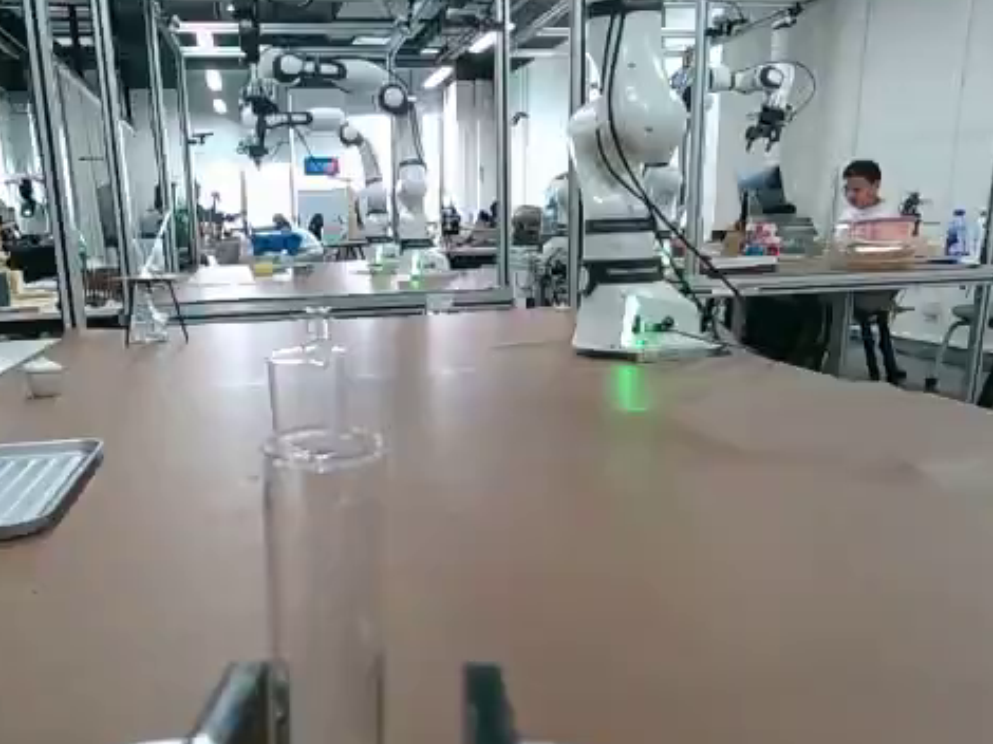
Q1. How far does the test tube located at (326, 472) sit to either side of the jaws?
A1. Left: 0.5 centimetres

